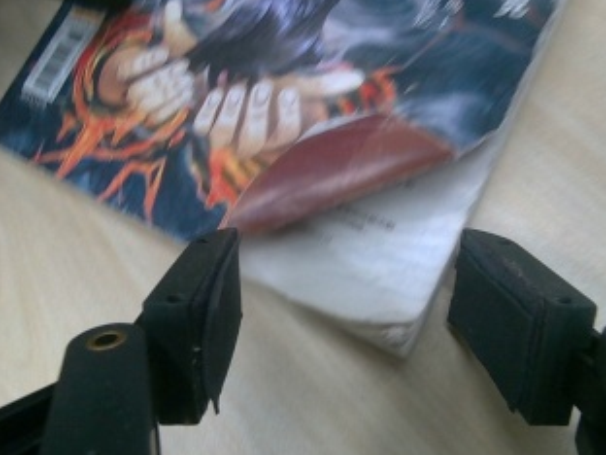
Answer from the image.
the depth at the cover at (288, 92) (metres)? The camera is 0.13 m from the cover at (288, 92).
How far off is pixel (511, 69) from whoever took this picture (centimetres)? Somewhere near 11 cm.
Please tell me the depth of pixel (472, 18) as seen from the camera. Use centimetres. Estimated at 12 cm.
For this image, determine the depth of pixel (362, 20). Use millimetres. Maybe 129 mm.
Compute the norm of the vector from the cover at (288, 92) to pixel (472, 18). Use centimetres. Approximately 6 cm.
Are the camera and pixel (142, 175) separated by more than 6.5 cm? Yes.
